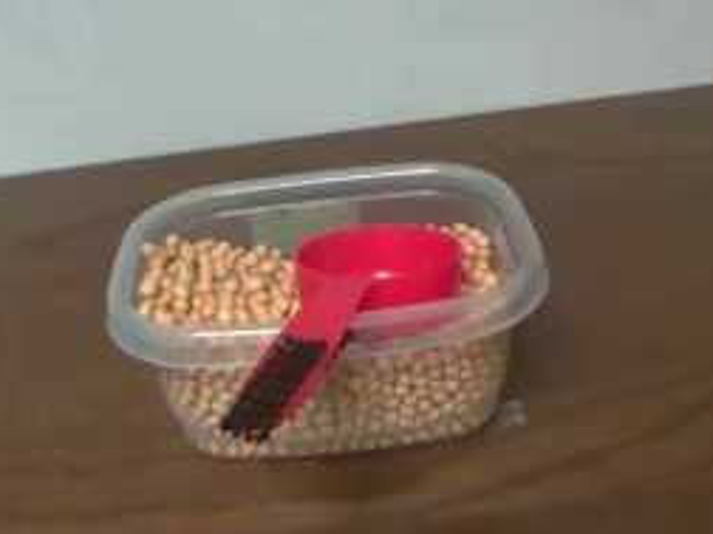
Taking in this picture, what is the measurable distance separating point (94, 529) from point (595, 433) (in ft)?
0.62

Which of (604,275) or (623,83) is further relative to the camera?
(623,83)

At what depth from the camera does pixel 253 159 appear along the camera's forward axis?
23.62 inches

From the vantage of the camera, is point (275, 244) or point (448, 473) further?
point (275, 244)

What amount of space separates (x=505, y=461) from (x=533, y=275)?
0.07m

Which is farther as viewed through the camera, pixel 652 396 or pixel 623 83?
pixel 623 83

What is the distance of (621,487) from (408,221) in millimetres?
138

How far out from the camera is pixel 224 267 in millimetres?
379

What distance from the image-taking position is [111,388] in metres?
0.40

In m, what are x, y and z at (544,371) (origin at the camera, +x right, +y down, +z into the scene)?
(0.077, 0.044, 0.388)

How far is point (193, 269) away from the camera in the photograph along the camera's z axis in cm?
36.8

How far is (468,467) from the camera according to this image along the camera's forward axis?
343mm

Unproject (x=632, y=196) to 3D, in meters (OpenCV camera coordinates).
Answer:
(0.150, -0.039, 0.514)

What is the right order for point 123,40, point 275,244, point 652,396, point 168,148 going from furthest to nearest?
1. point 168,148
2. point 123,40
3. point 275,244
4. point 652,396

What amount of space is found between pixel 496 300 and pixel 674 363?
0.385 ft

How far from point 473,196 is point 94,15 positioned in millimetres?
306

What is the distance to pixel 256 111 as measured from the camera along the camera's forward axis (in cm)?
61.0

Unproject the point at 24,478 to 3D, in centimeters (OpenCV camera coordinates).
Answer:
(-13.2, 8.4, 35.3)

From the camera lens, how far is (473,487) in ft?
1.10

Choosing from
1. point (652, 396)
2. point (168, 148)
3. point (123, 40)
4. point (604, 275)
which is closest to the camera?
point (652, 396)

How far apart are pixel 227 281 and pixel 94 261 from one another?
16.1cm

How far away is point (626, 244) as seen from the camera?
0.47m

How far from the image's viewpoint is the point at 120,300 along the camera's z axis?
0.33 m
